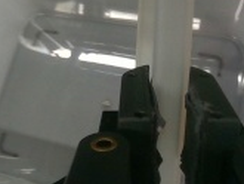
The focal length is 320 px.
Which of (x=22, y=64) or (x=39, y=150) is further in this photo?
(x=22, y=64)

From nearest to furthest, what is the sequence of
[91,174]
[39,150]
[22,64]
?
[91,174] < [39,150] < [22,64]

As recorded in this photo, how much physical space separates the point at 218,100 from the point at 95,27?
249 millimetres

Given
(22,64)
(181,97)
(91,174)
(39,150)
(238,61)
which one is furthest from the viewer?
(22,64)

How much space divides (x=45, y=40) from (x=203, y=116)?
0.277 m

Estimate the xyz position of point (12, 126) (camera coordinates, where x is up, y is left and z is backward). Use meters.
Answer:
(-0.033, 0.105, -0.314)

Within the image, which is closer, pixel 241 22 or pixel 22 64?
pixel 241 22

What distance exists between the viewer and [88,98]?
30.2 cm

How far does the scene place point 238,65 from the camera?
275 mm

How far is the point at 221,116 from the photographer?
7.6 cm

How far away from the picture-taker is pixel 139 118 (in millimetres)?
78

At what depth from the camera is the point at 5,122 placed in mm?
317

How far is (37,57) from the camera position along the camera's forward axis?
0.327 metres

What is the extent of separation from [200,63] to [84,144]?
0.746 feet

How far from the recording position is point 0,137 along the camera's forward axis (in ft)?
1.030

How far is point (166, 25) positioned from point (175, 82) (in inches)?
0.61

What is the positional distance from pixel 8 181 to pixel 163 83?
25.5 cm

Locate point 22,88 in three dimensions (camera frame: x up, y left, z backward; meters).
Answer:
(0.004, 0.098, -0.322)

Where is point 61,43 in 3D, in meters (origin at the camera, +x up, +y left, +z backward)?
(0.049, 0.061, -0.324)

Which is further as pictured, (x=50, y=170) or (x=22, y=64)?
(x=22, y=64)

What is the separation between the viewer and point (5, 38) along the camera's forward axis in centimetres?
31.5

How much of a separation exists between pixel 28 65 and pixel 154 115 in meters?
0.268

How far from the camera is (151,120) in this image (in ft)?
0.254
